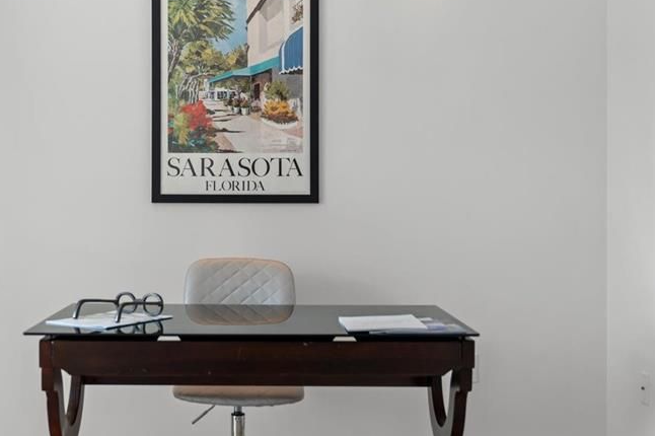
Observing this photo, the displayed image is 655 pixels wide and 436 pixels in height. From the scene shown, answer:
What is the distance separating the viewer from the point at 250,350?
106 inches

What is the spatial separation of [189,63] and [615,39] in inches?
68.0

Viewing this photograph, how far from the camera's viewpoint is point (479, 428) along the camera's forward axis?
392 centimetres

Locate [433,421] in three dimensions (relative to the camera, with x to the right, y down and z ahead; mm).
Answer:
(358, 691, 3239)

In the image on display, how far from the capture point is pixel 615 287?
12.7 ft

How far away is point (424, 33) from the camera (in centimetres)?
387

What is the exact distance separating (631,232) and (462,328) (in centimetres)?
119

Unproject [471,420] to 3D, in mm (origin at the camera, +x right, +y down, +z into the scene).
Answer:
(591, 831, 3924)

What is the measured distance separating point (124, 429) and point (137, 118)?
1.28 m

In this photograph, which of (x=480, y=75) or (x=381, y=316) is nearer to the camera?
(x=381, y=316)

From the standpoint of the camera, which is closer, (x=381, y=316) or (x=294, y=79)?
(x=381, y=316)

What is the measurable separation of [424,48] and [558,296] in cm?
116

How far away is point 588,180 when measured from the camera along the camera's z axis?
3929 mm

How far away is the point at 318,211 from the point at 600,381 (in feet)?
4.45

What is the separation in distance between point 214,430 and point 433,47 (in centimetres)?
182

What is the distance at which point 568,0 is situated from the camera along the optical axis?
12.8 feet

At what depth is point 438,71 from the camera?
387cm

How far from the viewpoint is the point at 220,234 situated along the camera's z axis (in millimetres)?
3829

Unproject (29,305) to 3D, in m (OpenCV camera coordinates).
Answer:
(-1.22, 0.36, 3.79)

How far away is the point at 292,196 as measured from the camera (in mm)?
3830

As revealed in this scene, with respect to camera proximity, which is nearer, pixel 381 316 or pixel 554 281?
pixel 381 316
